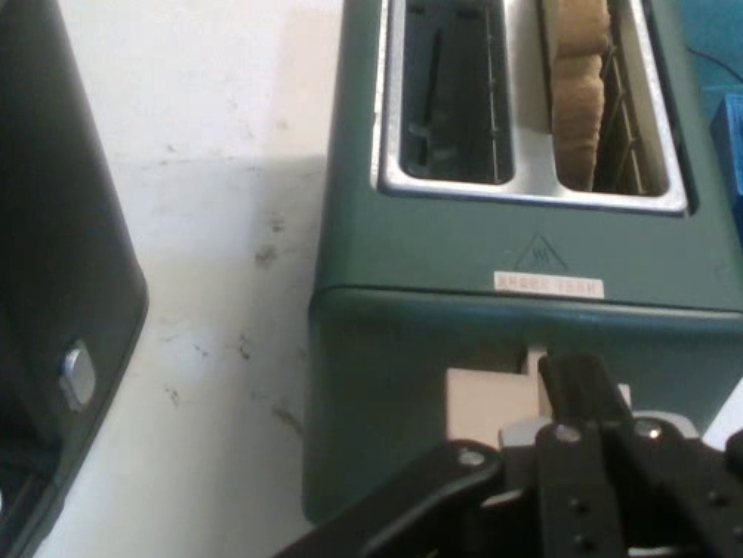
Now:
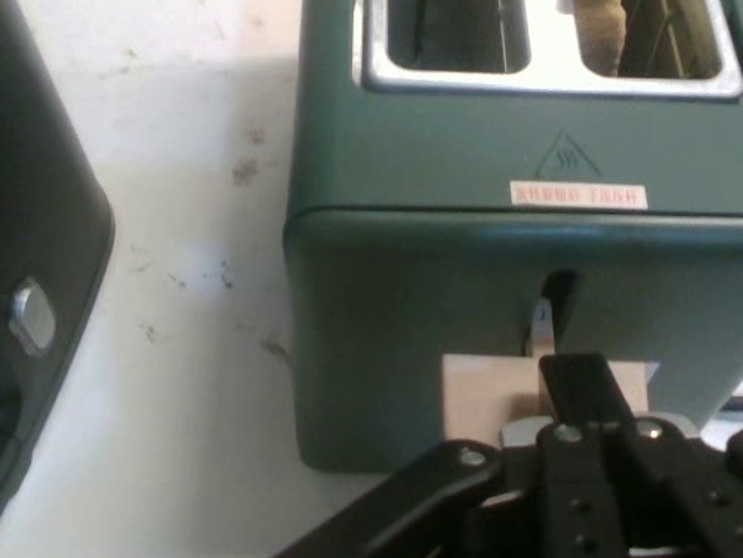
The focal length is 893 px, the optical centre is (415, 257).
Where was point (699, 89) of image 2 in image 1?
[650, 204]
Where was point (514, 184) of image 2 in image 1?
[497, 273]
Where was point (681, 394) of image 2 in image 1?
hidden
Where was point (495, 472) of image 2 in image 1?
moved
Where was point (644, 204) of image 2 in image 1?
[601, 295]
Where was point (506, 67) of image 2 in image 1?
[496, 178]
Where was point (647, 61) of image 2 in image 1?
[614, 179]
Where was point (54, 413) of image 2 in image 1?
[85, 464]
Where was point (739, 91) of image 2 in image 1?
[683, 206]
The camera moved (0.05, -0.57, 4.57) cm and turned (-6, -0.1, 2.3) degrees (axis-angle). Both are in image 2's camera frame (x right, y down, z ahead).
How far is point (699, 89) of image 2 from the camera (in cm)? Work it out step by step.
Same point in image 1: (650, 204)
Lens distortion: small
Without the rotation = (650, 204) rotated by (6, 0.1, -2.3) degrees = (650, 100)
Parallax in x = 650 − 699 = -49 px
Pixels from centre = 650 − 415 = 235 px
Depth = (focal length × move right − pixels from centre × move ahead) ÷ parallax = (893 × 0.05 − 235 × 4.57) ÷ (-49) = (44.65 − 1073.95) ÷ (-49) = -1029.3 ÷ (-49) = 21.0 cm
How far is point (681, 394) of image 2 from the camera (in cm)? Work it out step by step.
Same point in image 1: hidden, so can't triangulate
Estimated depth ≈ 25.8 cm
